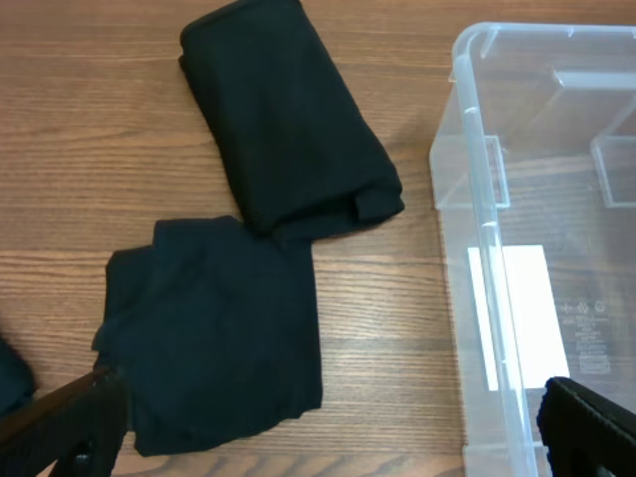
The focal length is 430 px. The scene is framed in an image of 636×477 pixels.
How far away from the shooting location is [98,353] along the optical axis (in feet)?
1.066

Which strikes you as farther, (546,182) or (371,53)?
(371,53)

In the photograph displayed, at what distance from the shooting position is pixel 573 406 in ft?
0.265

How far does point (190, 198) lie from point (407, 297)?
216 mm

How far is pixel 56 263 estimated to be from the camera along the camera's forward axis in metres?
0.375

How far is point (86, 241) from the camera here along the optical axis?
38.2 cm

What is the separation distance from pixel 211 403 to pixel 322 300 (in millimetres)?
121

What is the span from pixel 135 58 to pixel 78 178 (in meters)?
0.139

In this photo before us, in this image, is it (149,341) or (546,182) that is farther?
(546,182)

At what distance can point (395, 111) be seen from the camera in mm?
436

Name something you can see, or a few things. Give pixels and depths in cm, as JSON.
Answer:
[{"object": "black cloth", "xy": [227, 333], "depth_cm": 32.4}]

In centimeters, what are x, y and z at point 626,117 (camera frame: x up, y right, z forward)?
(11.2, 28.5, 38.5)

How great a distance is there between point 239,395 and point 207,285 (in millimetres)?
86

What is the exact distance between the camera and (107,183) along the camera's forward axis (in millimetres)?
400

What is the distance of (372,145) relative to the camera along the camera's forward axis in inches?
14.30

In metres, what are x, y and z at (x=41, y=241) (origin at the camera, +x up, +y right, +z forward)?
(-0.003, -0.240, 0.381)

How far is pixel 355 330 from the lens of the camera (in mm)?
366

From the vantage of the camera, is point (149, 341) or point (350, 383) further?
point (350, 383)
